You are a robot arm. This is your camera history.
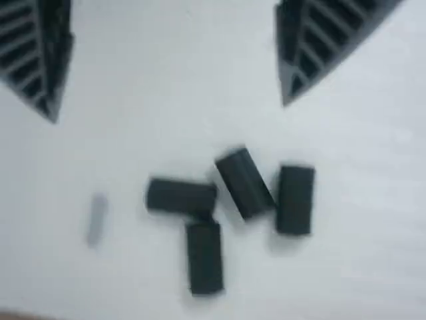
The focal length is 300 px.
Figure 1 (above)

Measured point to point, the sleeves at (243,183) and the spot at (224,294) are 11.7 cm apart.
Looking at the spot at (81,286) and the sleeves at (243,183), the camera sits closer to the sleeves at (243,183).
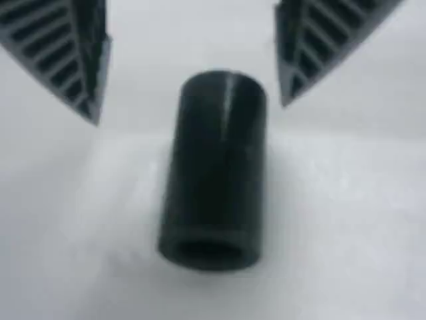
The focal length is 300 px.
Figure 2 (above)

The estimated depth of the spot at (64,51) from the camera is 9.8 cm.
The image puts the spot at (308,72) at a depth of 10.6 cm.
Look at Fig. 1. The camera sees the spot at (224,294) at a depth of 29.4 cm.
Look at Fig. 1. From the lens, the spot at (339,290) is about 28.4 cm away.
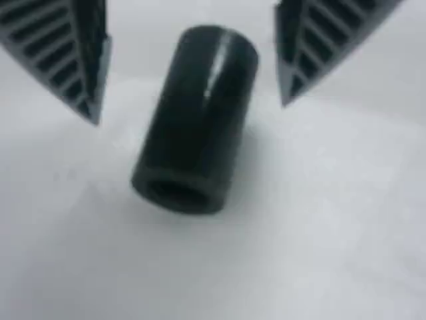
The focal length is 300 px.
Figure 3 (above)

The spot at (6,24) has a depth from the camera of 8.2 cm.
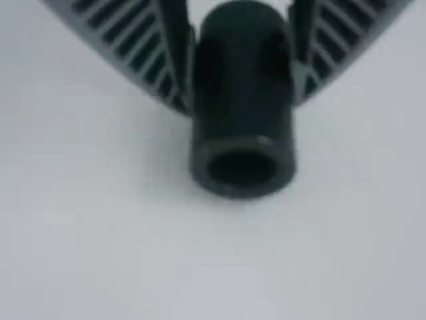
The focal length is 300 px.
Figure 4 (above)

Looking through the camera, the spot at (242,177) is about 13.5 cm away.
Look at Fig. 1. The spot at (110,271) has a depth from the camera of 30.8 cm.
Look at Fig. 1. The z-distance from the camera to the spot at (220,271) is 26.7 cm.
